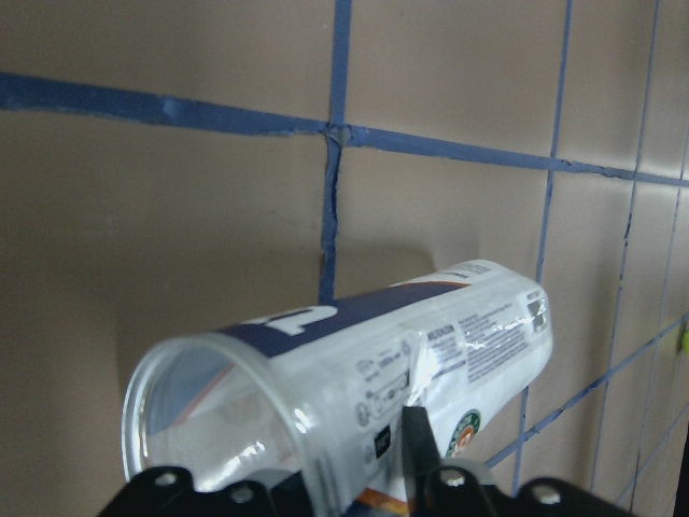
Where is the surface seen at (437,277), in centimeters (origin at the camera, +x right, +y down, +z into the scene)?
(4.2, 0.9, 23.8)

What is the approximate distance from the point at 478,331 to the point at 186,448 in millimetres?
120

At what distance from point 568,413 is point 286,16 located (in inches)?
19.06

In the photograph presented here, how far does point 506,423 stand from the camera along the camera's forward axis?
40.9 centimetres

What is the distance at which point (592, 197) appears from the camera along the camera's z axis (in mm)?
476

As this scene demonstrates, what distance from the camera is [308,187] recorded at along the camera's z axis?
8.65 inches

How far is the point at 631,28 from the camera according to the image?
0.485m

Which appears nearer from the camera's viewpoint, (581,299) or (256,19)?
(256,19)

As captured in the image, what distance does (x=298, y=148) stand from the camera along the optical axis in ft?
0.697

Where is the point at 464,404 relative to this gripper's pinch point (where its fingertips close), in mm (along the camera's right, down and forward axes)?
(32, -2, 31)

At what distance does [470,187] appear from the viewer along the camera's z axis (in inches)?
12.48

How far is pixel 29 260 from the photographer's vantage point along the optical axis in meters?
0.147

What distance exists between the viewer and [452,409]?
0.603ft

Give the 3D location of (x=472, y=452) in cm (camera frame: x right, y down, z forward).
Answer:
(9.2, 14.6, 37.2)

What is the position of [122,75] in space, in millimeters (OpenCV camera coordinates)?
(-72, -58, 158)

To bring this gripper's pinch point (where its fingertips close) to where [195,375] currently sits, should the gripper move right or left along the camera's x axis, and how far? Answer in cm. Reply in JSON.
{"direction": "left", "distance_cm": 6.2}

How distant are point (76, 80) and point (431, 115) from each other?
0.595 ft

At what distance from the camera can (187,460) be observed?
0.165 metres

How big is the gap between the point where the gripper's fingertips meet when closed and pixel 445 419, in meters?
0.030

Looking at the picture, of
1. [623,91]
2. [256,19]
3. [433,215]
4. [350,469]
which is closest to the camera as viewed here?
[350,469]

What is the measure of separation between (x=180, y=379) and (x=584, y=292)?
44.4 centimetres

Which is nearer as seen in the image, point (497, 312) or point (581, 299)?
point (497, 312)

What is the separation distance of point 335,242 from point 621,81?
0.407 meters

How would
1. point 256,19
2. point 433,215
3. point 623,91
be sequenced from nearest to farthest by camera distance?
point 256,19 → point 433,215 → point 623,91

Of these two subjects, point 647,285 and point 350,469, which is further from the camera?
point 647,285

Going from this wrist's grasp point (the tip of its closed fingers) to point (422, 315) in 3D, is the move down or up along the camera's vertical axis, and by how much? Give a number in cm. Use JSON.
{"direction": "up", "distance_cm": 3.7}

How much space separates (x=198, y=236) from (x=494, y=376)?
0.133 m
